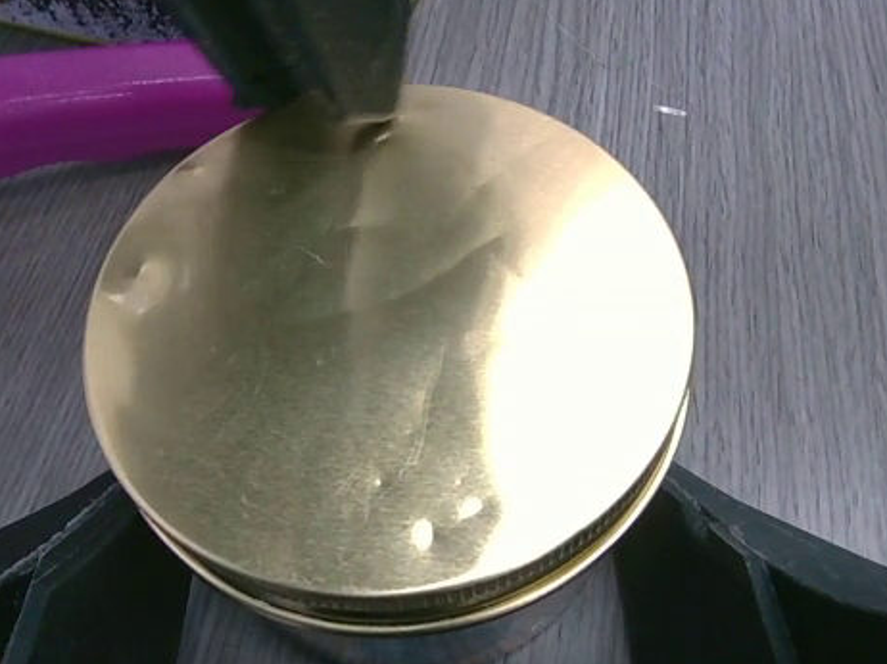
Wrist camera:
[request] the lid near (388, 359) broader than 100 millimeters
1) No
2) Yes
[reply] 1
[request] depth from camera for the lid near (388, 359)
1) 91 millimeters
2) 42 millimeters
[reply] 1
